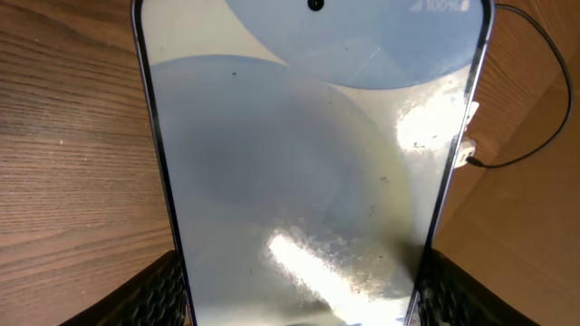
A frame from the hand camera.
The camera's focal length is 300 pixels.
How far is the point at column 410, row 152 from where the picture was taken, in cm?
About 7.5 centimetres.
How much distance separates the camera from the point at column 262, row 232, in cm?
About 8.5 centimetres.
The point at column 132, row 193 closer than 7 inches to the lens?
No.
